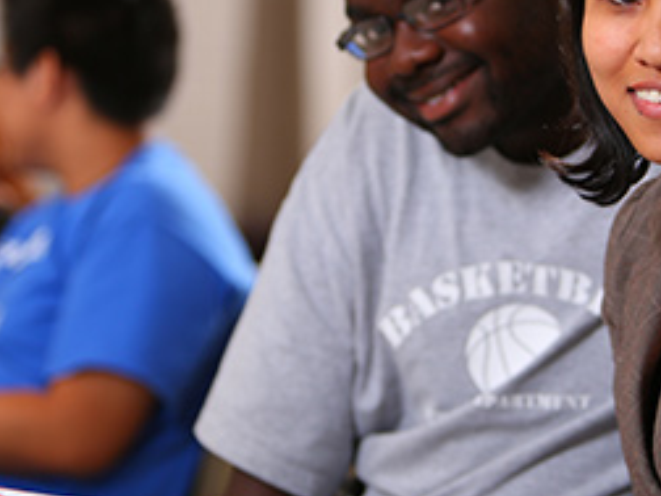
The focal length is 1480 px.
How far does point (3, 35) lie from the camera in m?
2.28

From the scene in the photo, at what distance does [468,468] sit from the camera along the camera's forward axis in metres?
1.35

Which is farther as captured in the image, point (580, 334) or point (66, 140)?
point (66, 140)

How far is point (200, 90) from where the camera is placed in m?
7.75

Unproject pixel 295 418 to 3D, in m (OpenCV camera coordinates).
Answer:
(-0.03, 0.16, 1.38)

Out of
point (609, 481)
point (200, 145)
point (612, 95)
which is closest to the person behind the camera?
point (612, 95)

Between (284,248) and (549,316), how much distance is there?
0.87ft

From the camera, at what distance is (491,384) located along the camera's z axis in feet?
4.36

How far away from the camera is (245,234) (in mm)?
7011

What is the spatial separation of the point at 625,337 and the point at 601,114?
0.53 feet

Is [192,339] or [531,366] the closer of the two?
[531,366]

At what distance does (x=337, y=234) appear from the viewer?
140cm

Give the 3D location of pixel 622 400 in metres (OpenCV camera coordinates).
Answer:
(0.20, 0.10, 1.00)

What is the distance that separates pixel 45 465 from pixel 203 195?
1.42 feet

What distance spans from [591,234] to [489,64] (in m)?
0.18

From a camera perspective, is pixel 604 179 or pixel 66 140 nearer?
pixel 604 179

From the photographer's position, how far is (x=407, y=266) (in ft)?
4.51

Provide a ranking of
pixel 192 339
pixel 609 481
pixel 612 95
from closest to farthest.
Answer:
pixel 612 95, pixel 609 481, pixel 192 339

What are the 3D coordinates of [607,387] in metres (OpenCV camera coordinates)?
(0.25, 0.12, 1.31)

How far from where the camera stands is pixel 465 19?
50.6 inches

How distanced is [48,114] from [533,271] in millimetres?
1083

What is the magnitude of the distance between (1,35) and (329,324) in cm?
111

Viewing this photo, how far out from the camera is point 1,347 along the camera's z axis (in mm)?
2125
